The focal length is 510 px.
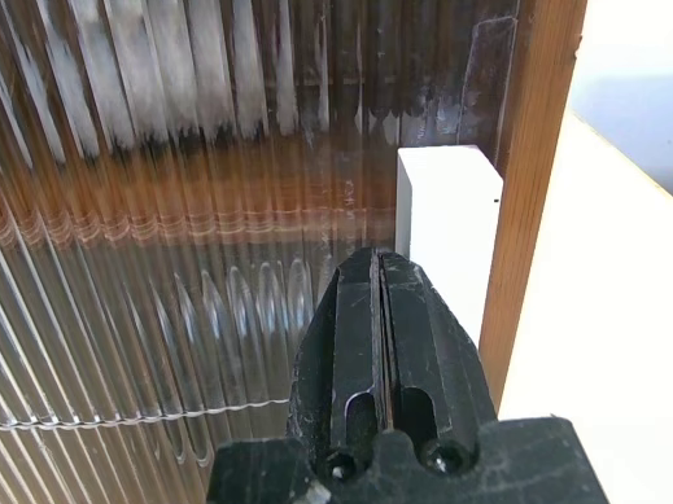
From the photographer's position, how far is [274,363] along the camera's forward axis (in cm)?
15.3

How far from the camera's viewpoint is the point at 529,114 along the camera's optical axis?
0.109 meters

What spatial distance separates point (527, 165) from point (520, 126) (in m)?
0.011

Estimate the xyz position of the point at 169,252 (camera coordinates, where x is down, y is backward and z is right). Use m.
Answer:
(0.000, -0.129, -0.043)

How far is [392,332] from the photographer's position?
8.2 centimetres

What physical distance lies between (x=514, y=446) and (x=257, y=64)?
0.085m

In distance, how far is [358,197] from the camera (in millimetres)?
124

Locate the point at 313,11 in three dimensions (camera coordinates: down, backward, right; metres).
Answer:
(-0.048, -0.099, -0.005)

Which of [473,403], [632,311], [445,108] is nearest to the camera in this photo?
[473,403]

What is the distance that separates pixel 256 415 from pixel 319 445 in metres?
0.103

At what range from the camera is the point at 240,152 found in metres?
0.117

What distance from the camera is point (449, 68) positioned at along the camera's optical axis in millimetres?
102

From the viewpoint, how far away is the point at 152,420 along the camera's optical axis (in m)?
0.164

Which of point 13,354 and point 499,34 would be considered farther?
point 13,354

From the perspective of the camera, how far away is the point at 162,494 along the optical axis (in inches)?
7.10

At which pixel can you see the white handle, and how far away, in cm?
[448,226], 10.5 cm

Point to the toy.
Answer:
(166, 36)

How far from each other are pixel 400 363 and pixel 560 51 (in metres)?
0.073

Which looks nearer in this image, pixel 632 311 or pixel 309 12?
pixel 309 12
